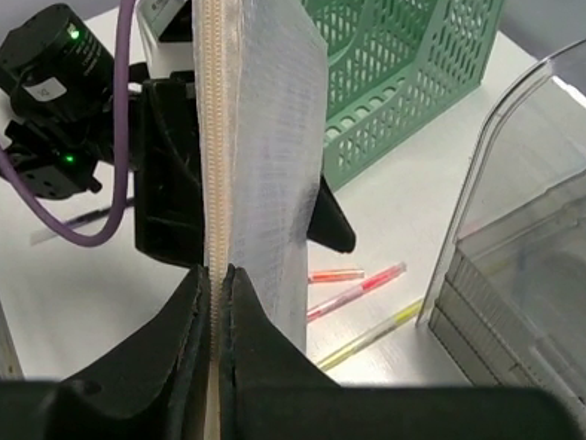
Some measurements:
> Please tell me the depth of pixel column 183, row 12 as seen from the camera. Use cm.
It's about 31.5 centimetres away.
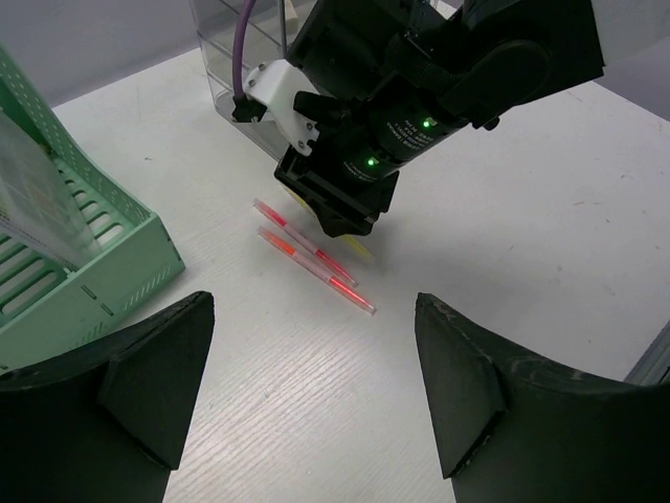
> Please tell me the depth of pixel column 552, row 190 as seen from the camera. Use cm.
It's about 49.7 centimetres away.
